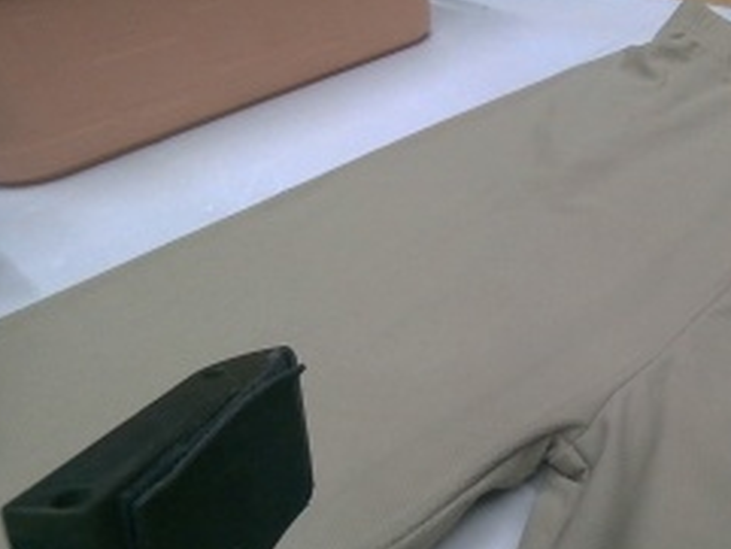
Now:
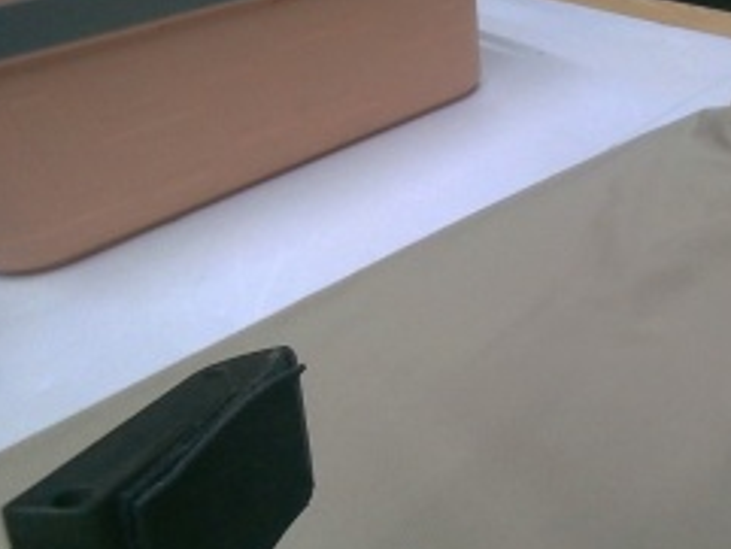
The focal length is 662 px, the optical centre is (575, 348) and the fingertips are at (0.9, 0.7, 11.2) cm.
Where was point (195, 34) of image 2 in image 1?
out of view
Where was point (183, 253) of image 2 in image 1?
[168, 165]
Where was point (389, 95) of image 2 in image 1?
[349, 37]
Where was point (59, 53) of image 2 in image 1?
out of view
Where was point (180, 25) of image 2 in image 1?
out of view
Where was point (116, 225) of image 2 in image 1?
[103, 143]
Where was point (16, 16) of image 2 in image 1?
out of view
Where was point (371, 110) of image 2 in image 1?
[333, 50]
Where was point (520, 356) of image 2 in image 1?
[471, 226]
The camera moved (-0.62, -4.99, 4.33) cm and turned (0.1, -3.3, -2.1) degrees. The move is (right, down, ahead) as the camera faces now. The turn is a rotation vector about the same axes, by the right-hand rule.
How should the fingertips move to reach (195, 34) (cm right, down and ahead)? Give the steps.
Same point in image 1: out of view, so can't triangulate
Estimated depth ~ 24.6 cm
Right of the camera ~ -14.3 cm
Down from the camera ~ -11.8 cm
From the fingertips = (right, down, depth) - fingertips = (-14.3, -11.8, 24.6) - (0.9, 0.7, 11.2) = (-15.2, -12.5, 13.4) cm
Would the fingertips close on that exact spot? no
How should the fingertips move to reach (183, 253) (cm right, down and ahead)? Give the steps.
Same point in image 1: (168, 165)
Lens distortion: small
Without the rotation = (168, 165) rotated by (-0.1, 3.3, 2.1) degrees = (226, 159)
Shift in y = 159 - 253 = -94 px
Pixels from centre = 159 - 348 = -189 px
Depth = (focal length * move down - pixels from centre * move ahead) / shift = (662 * (-4.99) - (-189) * 4.33) / (-94) = (-3303.38 - (-818.37)) / (-94) = -2485.01 / (-94) = 26.4 cm
Right of the camera ~ -15.8 cm
Down from the camera ~ -3.8 cm
From the fingertips = (right, down, depth) - fingertips = (-15.8, -3.8, 26.4) - (0.9, 0.7, 11.2) = (-16.7, -4.5, 15.2) cm
Would the fingertips close on that exact spot? no
